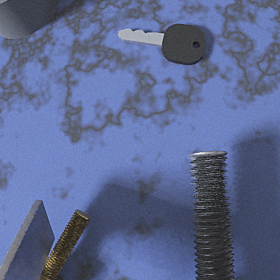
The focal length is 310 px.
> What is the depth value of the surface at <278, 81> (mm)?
About 139 mm from the camera.
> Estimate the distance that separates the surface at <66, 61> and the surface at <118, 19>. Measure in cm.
Close to 3.5 cm.
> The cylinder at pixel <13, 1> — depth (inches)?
Estimated at 4.9 in.
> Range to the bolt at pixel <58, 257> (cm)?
Estimated at 12.2 cm.
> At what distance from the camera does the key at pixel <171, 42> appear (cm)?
Maybe 14.3 cm.
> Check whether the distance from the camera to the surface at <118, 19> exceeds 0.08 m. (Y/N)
Y
